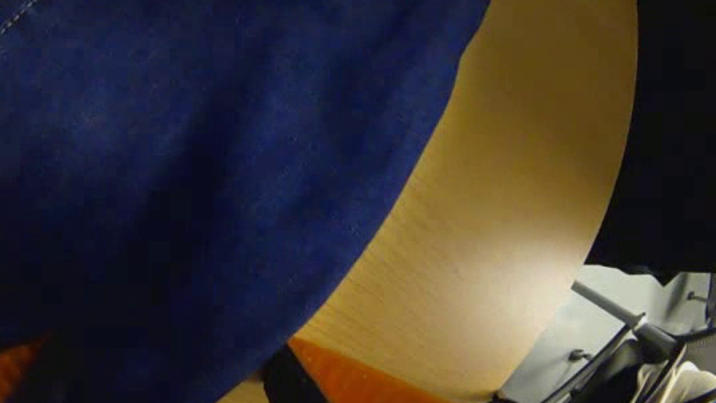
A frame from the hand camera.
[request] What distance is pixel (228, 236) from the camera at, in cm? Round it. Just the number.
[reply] 16
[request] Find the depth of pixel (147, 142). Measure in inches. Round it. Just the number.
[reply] 6
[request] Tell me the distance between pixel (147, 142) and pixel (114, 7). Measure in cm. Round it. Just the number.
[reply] 7
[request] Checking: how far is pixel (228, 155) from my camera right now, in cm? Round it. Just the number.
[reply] 16
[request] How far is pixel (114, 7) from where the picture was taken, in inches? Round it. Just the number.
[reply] 5
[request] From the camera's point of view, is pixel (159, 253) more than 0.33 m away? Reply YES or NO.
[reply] NO
